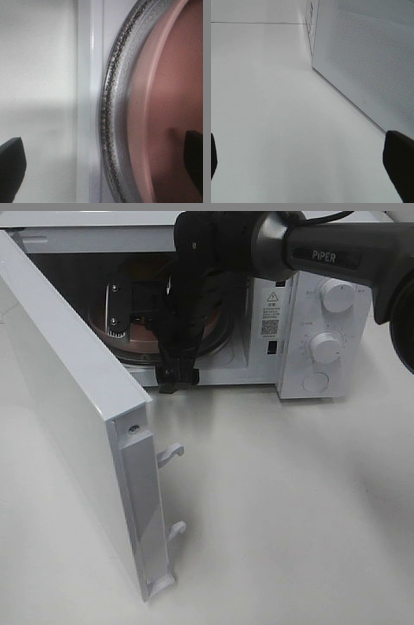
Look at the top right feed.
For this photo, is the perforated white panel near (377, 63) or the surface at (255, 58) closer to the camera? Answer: perforated white panel near (377, 63)
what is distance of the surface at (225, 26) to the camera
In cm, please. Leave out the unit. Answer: 74.7
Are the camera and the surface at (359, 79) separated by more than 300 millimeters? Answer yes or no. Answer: Yes
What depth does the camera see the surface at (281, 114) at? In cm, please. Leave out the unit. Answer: 50.4
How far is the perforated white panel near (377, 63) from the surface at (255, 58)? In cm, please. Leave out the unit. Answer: 32.2
